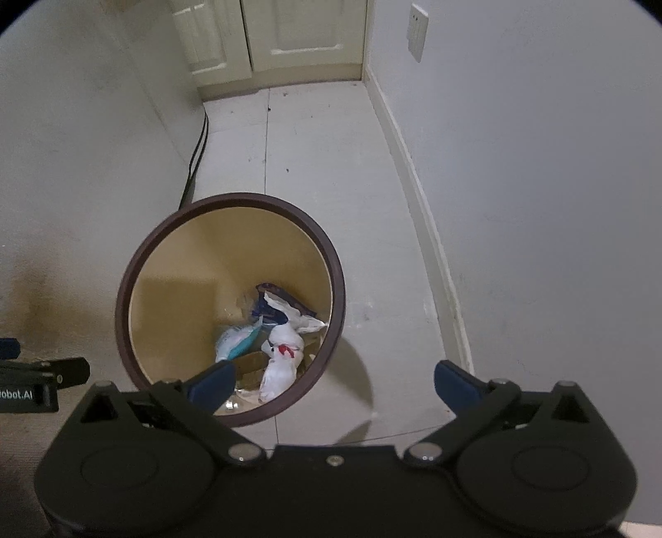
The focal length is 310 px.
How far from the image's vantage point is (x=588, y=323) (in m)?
0.206

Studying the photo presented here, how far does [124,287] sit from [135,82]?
43.0 cm

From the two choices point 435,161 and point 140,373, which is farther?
point 435,161

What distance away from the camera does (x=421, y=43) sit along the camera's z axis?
422 millimetres

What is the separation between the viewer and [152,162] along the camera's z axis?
0.488 m

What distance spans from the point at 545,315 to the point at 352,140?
2.125 ft

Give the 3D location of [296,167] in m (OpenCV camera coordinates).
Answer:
(-0.102, -0.286, 0.700)

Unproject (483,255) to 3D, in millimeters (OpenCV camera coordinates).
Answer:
(204, -44, 397)

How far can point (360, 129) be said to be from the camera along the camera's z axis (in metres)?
0.758

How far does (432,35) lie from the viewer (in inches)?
14.67

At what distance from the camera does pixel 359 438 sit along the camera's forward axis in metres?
0.474

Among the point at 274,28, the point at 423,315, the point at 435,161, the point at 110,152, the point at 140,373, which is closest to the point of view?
the point at 140,373

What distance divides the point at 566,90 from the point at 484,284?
0.945 ft

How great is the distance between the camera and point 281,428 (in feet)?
1.557

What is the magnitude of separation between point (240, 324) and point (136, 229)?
25.6cm

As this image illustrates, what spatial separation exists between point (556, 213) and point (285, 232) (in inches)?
11.74

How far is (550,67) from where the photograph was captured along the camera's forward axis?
0.587ft

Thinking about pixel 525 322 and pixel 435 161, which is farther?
pixel 435 161

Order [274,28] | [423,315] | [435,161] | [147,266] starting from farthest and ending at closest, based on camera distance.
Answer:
1. [274,28]
2. [423,315]
3. [435,161]
4. [147,266]

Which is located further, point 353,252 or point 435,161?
point 353,252

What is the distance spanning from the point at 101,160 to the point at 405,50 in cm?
61.5

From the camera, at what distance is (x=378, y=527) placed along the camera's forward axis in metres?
0.037

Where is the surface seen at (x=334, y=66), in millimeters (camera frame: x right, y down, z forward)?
(-11, -708, 808)
